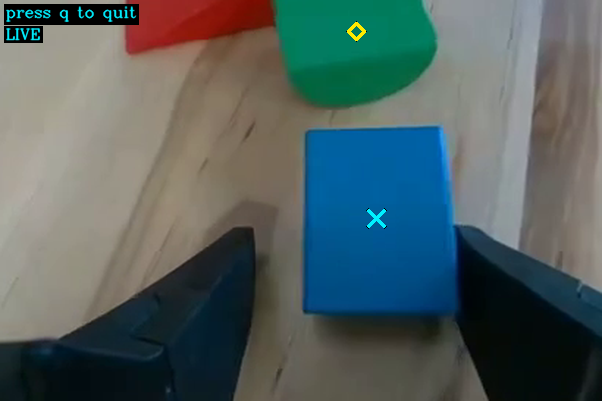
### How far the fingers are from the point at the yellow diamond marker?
0.054 m

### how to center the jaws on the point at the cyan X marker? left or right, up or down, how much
Right 0.003 m and up 0.011 m

